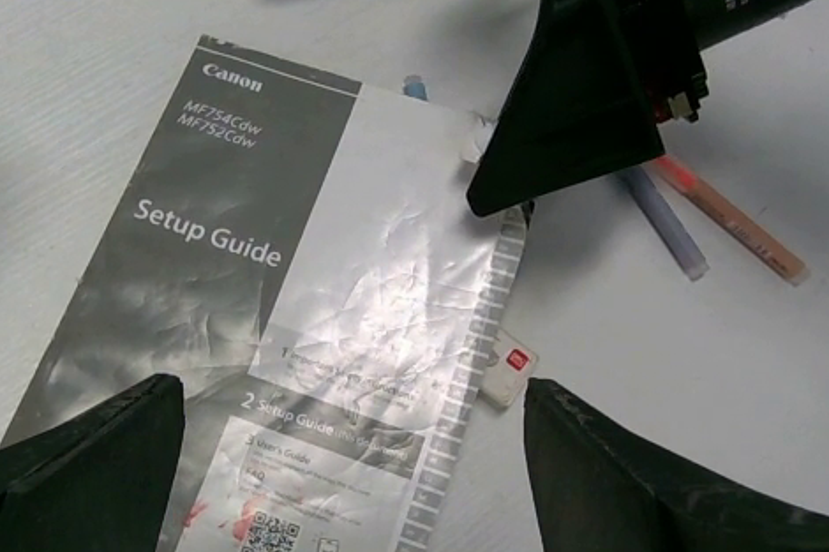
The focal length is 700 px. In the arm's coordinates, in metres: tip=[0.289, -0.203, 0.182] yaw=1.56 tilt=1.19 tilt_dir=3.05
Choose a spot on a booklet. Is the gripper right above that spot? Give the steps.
Booklet: at (302, 364)
Going straight down, the gripper lands at: (295, 460)
Error right in the picture ≈ 0.002 m
Error up in the picture ≈ 0.042 m
Picture right, in the arm's axes = (cos(yaw), sin(yaw)) = (cos(1.56), sin(1.56)) = (0.011, 1.000)
Picture up, in the arm's axes = (-sin(yaw), cos(yaw)) = (-1.000, 0.011)
Move = error right × picture right + error up × picture up = 0.002 × (0.011, 1.000) + 0.042 × (-1.000, 0.011) = (-0.042, 0.002) m
New position = tip + move = (0.289, -0.203) + (-0.042, 0.002) = (0.247, -0.201) m
Distance to move = √((-0.042)² + 0.002²) = 0.042 m
Lined up (within 0.02 m)? 0.042 ≥ 0.02, so no
